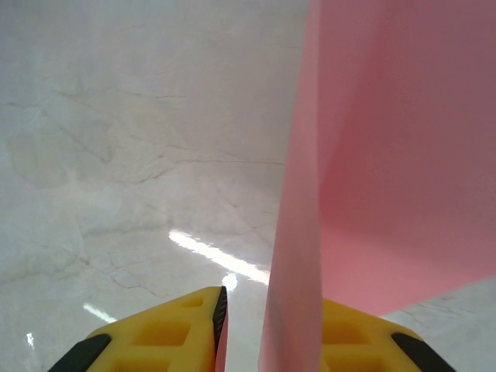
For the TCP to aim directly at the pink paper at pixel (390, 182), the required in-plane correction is 5.7 centimetres to the right and 2.1 centimetres up.
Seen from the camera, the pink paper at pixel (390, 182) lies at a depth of 12.1 centimetres.
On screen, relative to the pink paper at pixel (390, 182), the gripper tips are lower.
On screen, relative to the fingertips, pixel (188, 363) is lower.
